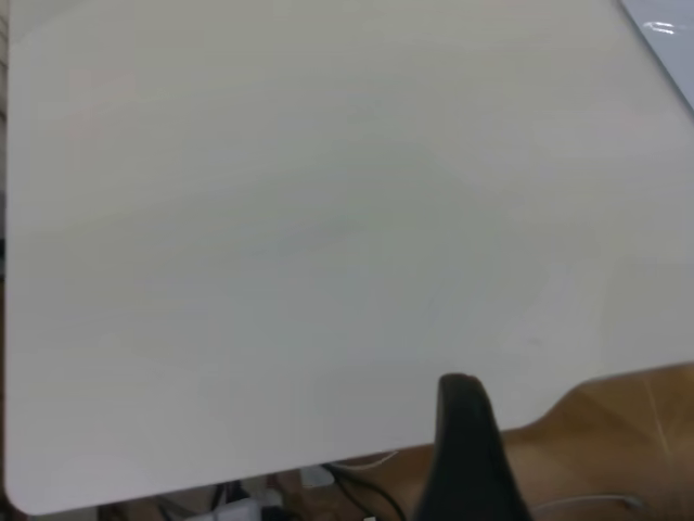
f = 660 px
Input: Figure out the depth difference between pixel x=648, y=465 and the closer pixel x=624, y=361
In inches, please. Digits only.
Output: 28.1
Input: i need the depth for pixel x=347, y=433
In inches, please. Digits only.
Output: 18.1
Input: The bag @ x=664, y=30 from pixel x=347, y=433, distance in inches? Digits only.
Output: 16.6
Input: dist pixel x=203, y=256 to pixel x=549, y=309 in inches? Digits only.
Output: 10.4
Input: Depth of pixel x=286, y=135 from the viewer in inches? Digits only.
Output: 21.9
Input: Straight-line distance, pixel x=648, y=465 to pixel x=624, y=361 in inches? Digits only.
Output: 32.9
Input: Judging from the image, how far is pixel x=413, y=238 from pixel x=286, y=135 in inches? Digits only.
Output: 5.6
Input: So how far away from us is pixel x=203, y=256 in this picture in inches? Digits only.
Output: 20.4
